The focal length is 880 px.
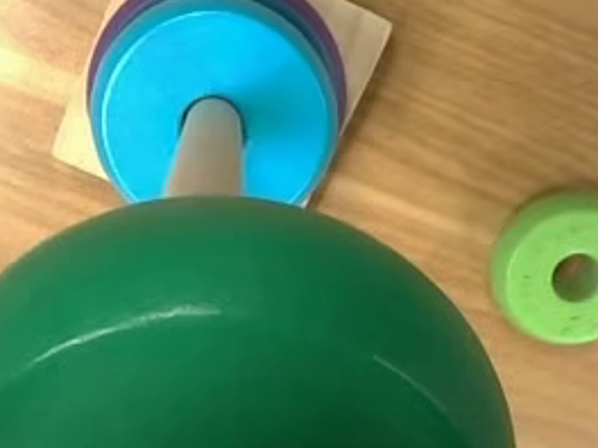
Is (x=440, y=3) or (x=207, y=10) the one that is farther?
(x=440, y=3)

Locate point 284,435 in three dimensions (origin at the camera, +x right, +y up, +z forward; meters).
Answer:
(-0.001, -0.019, 0.078)

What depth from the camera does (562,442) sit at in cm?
34.7

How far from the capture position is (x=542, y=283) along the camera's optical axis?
0.30 metres

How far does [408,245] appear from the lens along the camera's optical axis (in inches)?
12.50

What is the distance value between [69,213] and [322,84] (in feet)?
0.39

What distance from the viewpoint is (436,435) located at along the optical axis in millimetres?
80

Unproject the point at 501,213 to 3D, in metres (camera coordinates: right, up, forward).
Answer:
(0.070, 0.004, 0.316)

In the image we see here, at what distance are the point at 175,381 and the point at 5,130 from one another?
24.1cm

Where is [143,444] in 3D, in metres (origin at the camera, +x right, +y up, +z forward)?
(-0.014, -0.019, 0.077)

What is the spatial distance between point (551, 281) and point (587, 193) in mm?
34

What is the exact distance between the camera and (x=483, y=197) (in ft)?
1.03

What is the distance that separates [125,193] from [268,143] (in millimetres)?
42

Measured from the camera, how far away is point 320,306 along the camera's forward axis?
0.08 metres

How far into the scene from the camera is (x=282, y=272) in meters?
0.08

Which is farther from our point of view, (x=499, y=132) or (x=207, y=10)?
(x=499, y=132)

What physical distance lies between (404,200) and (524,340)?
71 millimetres

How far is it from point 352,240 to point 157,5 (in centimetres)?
16.4

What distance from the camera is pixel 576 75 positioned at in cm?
30.3

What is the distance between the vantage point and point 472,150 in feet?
1.01
